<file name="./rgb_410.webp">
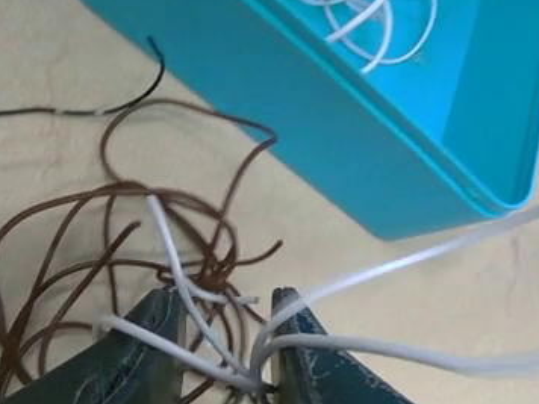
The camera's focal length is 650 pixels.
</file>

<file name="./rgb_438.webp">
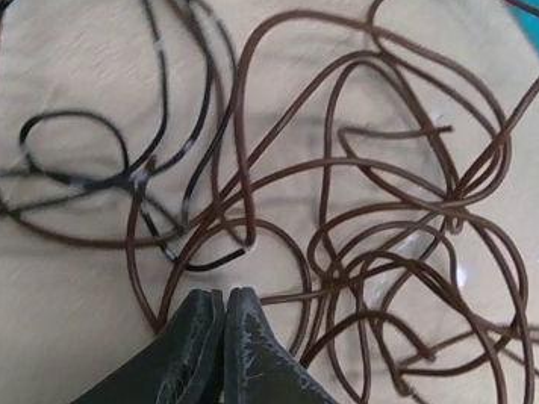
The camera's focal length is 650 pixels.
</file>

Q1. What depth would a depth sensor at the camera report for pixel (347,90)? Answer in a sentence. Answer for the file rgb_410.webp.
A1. Pixel (347,90) lies at roughly 8.2 in from the camera.

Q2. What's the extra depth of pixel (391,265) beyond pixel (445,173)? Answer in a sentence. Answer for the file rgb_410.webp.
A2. With pixel (445,173) set to zero depth, pixel (391,265) sits at 2.0 in.

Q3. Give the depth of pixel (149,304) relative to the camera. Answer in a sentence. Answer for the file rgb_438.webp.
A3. Pixel (149,304) appears at a camera distance of 5.8 in.

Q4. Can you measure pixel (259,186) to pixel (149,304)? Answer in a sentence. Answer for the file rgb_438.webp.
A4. Measured in 3D, the distance from pixel (259,186) to pixel (149,304) is 1.5 in.

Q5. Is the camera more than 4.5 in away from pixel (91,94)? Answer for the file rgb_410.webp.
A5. yes

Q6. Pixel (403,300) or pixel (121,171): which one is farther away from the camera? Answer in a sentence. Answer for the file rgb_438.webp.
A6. Between pixel (403,300) and pixel (121,171), the greater distance from the camera belongs to pixel (403,300).

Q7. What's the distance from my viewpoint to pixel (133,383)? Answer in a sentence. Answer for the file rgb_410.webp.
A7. Seen from the camera, pixel (133,383) lies at a depth of 3.5 in.

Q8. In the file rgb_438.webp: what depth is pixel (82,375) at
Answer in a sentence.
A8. Seen from the camera, pixel (82,375) lies at a depth of 5.6 in.

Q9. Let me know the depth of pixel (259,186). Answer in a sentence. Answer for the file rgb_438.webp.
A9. Along the camera's viewing axis, pixel (259,186) is 6.3 in out.

